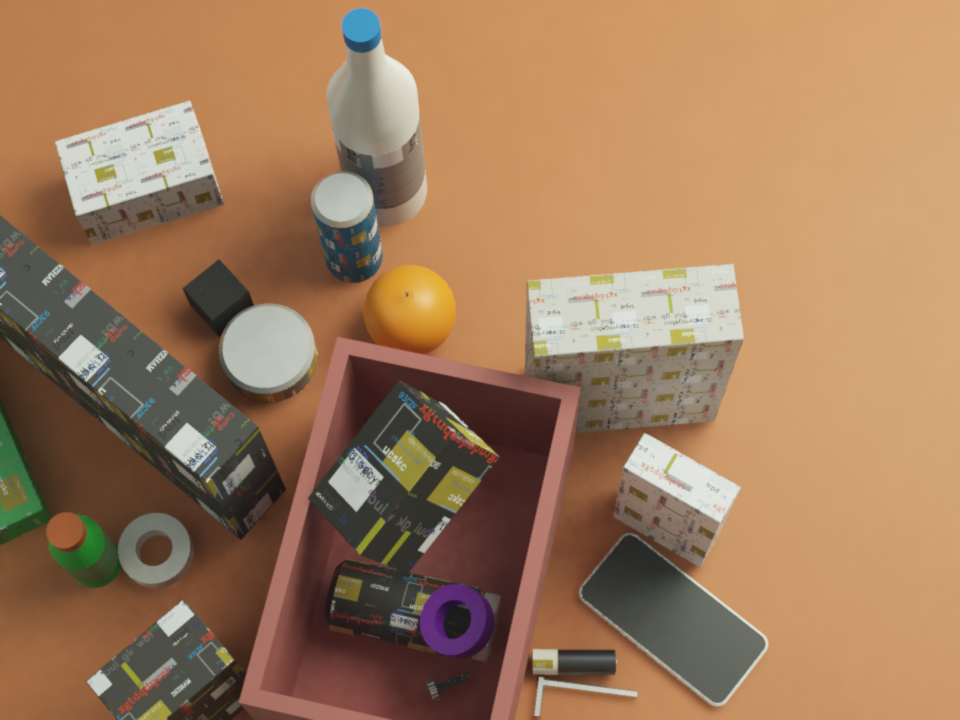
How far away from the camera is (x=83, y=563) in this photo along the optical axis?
1.470m

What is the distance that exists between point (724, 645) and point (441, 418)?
0.344 meters

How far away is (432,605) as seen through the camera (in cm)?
145.1

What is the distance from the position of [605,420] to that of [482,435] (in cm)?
10.8

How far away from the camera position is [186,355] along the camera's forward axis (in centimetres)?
161.7

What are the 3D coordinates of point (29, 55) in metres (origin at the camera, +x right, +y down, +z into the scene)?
(-0.434, -0.293, 1.723)

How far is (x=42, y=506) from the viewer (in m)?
1.534

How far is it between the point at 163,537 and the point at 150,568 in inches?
1.48

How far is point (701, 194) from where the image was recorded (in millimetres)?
1662

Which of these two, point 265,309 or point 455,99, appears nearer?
point 265,309

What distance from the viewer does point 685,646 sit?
151.3 centimetres

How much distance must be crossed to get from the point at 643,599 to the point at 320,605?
277 millimetres

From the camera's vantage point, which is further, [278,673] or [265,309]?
[265,309]

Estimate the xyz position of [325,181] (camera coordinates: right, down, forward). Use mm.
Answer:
(-132, -152, 1525)

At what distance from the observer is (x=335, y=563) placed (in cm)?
154.8

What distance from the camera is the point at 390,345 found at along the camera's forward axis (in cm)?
156.6

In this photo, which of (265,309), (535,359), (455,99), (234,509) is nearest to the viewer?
(535,359)
